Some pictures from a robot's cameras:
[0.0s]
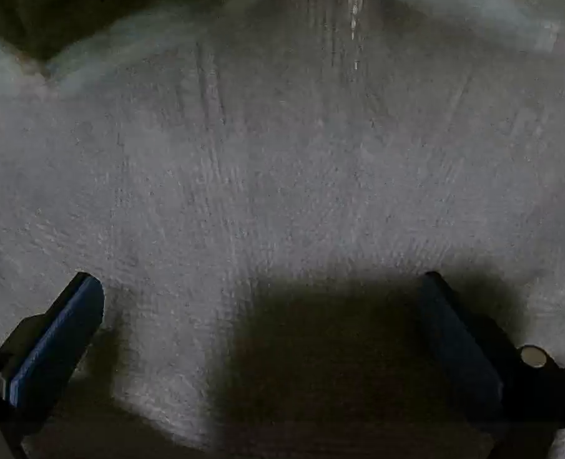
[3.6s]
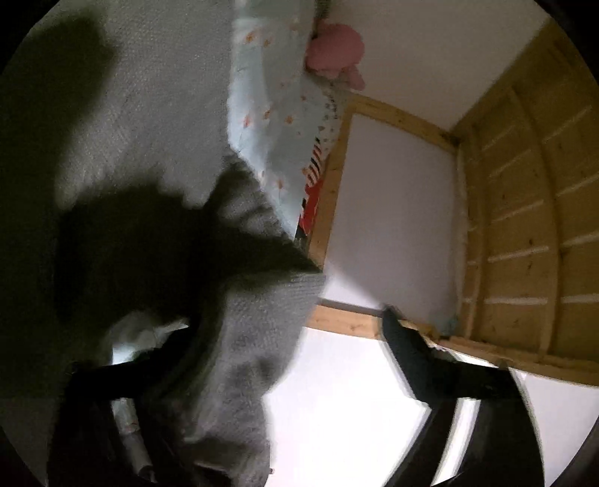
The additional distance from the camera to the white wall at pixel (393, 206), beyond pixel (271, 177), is 0.398 m.
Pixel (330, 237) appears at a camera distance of 0.913 m.
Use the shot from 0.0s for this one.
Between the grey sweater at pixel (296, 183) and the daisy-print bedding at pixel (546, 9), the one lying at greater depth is the daisy-print bedding.
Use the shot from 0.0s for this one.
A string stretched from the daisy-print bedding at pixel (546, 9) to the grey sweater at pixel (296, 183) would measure 0.360 m.
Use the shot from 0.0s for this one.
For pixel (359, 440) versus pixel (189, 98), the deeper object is pixel (189, 98).
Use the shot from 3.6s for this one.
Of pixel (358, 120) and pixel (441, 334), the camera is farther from pixel (358, 120).
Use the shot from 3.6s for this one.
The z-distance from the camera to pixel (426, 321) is 0.859 m.
